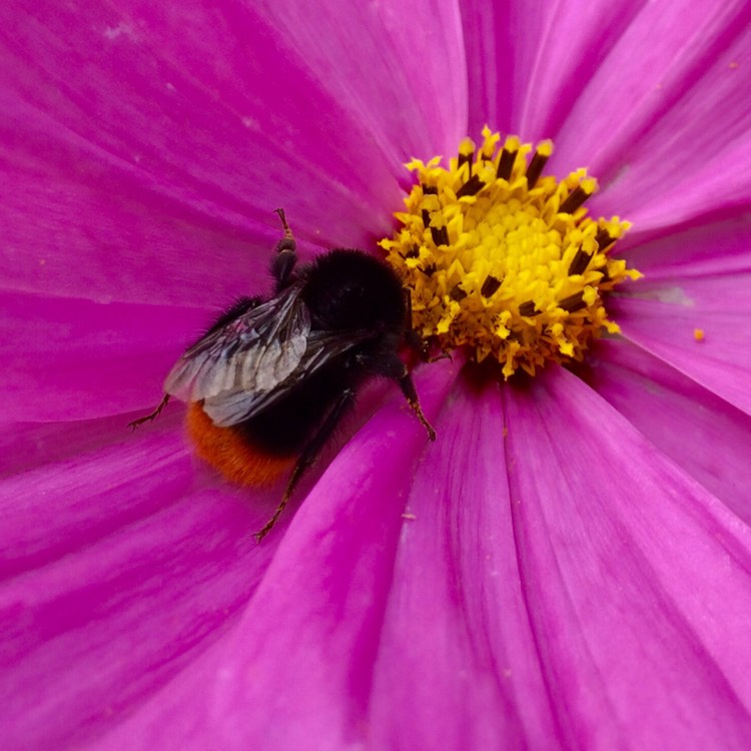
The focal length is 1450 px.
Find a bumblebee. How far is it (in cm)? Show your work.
Location: (292, 365)
Endpoints: (199, 456), (389, 266)
Size in the image = sqrt((389 - 199)^2 + (456 - 266)^2) = 269 px
Real size ≈ 1.4 cm
Depth = focal length * real size / size in the image = 1450 * 1.4 / 269 = 7.5 cm
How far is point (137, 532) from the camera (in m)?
0.08
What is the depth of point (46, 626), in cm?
7.7
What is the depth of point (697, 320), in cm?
9.3
